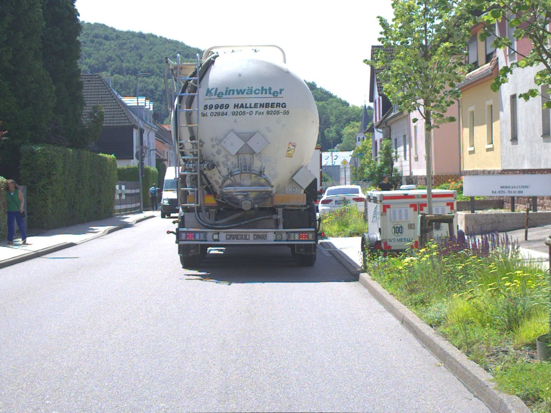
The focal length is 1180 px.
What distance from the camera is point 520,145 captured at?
38705 millimetres

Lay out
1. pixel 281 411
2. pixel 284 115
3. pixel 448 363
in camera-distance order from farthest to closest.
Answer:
1. pixel 284 115
2. pixel 448 363
3. pixel 281 411

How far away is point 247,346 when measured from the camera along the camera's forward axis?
1124 cm

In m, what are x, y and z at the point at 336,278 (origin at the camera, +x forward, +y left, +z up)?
(19.31, -1.01, -1.17)

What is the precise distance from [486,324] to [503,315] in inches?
8.8

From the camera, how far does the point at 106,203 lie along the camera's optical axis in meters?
50.0

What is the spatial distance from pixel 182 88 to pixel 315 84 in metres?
2.19

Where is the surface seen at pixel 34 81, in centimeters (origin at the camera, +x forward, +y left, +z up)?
(4164, 849, 440)

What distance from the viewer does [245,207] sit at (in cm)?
1956

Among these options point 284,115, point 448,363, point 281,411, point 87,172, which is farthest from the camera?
point 87,172

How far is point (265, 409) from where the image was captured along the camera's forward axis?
26.5 ft

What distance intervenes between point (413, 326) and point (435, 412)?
4692mm

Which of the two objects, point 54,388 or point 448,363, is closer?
point 54,388

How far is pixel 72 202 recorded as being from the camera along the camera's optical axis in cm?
4086

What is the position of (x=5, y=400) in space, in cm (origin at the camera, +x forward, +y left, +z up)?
(854, 195, -140)

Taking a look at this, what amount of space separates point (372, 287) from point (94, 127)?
32.0 metres

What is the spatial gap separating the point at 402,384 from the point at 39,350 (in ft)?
12.0

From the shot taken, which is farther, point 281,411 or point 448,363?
point 448,363

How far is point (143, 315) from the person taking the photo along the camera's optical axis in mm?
13994

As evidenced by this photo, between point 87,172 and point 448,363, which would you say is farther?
point 87,172

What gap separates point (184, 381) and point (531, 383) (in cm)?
290

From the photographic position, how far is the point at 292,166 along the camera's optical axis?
63.6 ft

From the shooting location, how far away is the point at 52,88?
4238cm
